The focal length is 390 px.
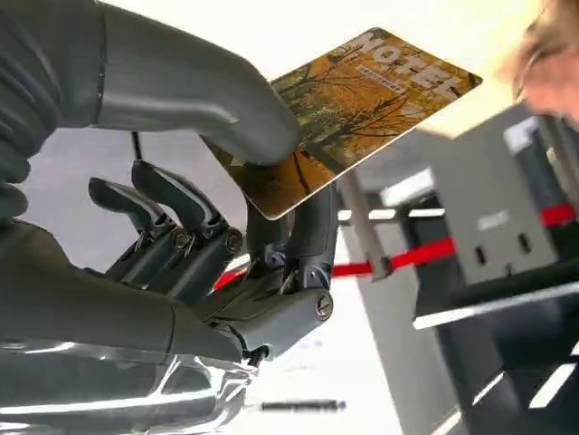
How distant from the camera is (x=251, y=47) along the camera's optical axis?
0.30 metres

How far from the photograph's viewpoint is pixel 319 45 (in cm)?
31.2

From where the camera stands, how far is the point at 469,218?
1006 millimetres

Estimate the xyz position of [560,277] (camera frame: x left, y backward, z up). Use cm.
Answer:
(-61.2, -86.8, -13.6)

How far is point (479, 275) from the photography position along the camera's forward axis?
0.96m

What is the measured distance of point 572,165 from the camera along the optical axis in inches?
46.57

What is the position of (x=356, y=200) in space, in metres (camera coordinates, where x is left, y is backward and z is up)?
(-0.255, -1.481, 0.063)

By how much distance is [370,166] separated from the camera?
10.087 feet

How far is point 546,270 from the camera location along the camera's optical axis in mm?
884

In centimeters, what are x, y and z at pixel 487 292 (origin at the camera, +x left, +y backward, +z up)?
(-48.2, -94.2, -18.2)

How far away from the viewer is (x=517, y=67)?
43.2cm

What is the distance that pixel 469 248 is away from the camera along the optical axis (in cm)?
99.1
